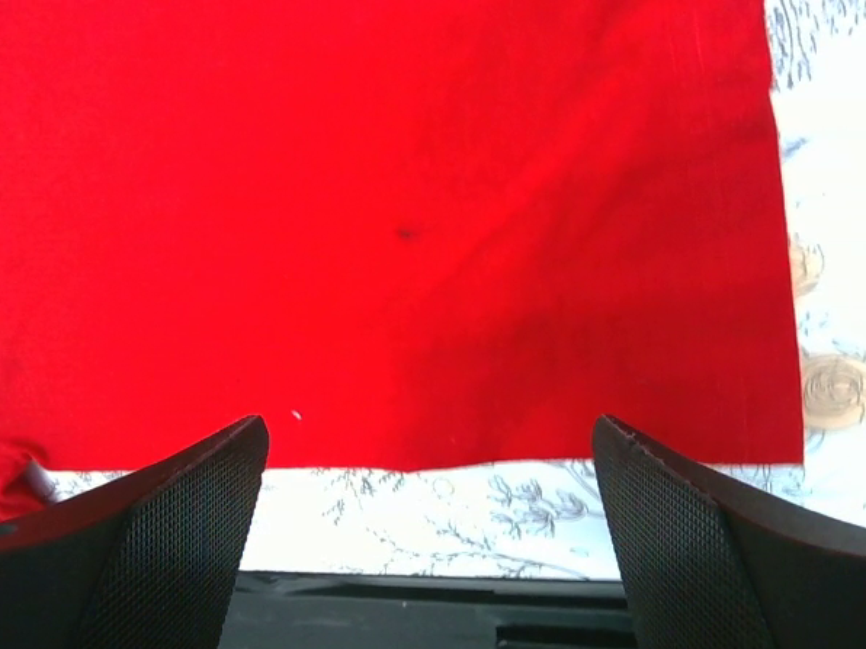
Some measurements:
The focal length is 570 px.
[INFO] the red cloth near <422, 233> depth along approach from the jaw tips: 7.6 centimeters.
